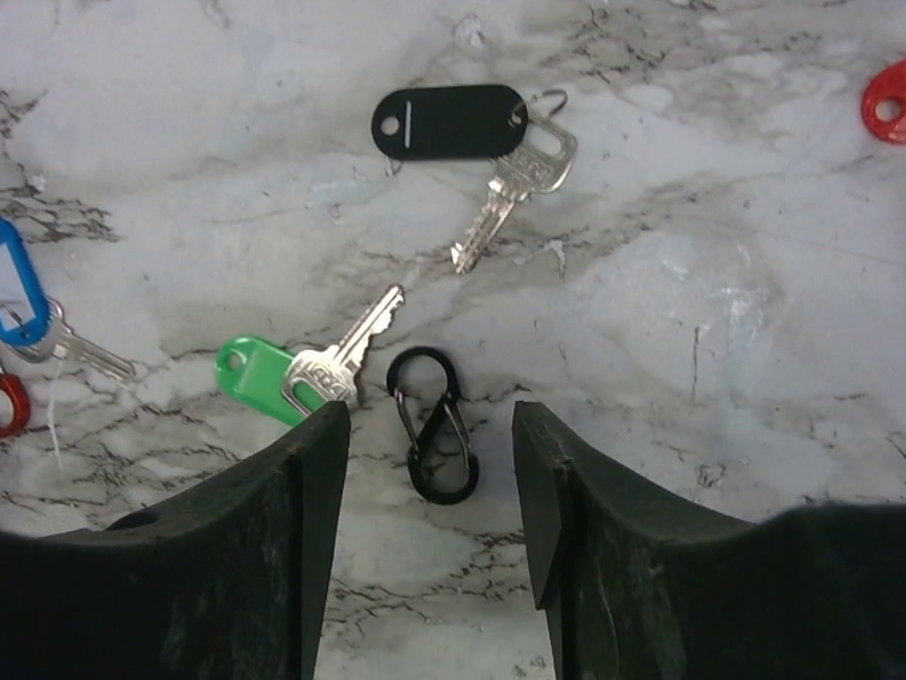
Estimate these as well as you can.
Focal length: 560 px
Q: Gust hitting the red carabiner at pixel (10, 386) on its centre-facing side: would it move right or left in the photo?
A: left
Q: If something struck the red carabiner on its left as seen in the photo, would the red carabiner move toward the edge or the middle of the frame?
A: the middle
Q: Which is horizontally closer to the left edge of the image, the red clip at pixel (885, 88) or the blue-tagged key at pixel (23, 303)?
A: the blue-tagged key
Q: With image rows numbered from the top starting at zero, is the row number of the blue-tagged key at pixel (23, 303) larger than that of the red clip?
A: yes
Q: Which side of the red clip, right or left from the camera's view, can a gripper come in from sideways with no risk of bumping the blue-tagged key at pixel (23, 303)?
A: right
